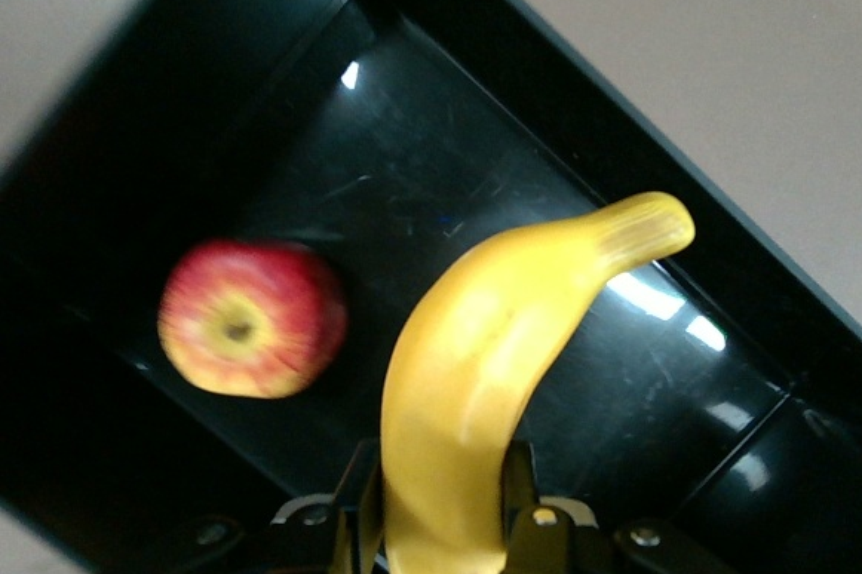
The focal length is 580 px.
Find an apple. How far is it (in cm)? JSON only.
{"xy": [252, 312], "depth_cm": 22.1}
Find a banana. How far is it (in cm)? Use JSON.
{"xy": [476, 347], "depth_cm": 14.1}
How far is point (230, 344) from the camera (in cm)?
22.3
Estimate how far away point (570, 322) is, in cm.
14.9
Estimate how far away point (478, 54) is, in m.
0.238
